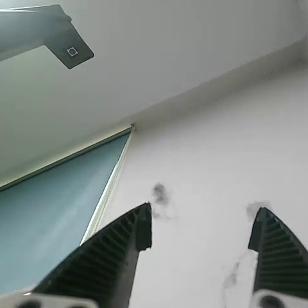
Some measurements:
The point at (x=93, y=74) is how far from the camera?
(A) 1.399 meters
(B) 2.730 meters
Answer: A
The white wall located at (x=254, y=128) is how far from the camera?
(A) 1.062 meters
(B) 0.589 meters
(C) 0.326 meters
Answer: A
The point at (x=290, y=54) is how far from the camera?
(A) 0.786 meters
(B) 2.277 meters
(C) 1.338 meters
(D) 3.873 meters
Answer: C
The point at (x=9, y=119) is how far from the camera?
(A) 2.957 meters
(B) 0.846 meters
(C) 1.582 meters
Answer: C
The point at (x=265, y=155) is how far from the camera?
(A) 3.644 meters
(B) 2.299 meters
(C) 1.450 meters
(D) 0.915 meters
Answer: D
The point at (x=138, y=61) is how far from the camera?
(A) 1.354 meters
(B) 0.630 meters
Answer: A
